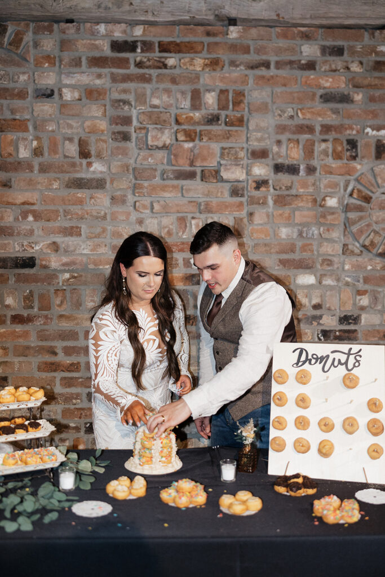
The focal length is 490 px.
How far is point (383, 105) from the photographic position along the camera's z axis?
2793 millimetres

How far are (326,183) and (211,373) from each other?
4.16 feet

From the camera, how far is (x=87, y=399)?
282 cm

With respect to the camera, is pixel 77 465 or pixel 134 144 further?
pixel 134 144

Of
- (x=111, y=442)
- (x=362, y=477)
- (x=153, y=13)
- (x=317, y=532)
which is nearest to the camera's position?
(x=317, y=532)

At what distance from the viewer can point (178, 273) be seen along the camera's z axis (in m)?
2.81

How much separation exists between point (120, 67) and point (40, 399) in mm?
1852

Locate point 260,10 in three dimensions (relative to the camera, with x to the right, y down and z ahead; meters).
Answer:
(0.37, -1.49, 2.64)

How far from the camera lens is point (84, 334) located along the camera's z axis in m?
2.80

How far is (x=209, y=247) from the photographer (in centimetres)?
212

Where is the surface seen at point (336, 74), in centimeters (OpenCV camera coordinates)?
(81, -121, 277)

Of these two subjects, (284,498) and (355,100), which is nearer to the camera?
(284,498)

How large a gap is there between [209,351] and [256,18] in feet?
5.90

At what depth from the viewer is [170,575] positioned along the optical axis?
1.28 m

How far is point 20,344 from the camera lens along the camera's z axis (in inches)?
110

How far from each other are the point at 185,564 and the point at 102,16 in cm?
259

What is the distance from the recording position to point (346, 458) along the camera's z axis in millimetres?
1622

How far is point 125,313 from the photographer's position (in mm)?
2260

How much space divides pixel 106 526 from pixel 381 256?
2155mm

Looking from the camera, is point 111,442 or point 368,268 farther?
point 368,268

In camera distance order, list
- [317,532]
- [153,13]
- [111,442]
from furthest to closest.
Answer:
[153,13], [111,442], [317,532]

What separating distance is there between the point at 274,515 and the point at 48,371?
176cm

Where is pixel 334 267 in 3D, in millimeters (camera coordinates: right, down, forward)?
(819, -119, 2840)
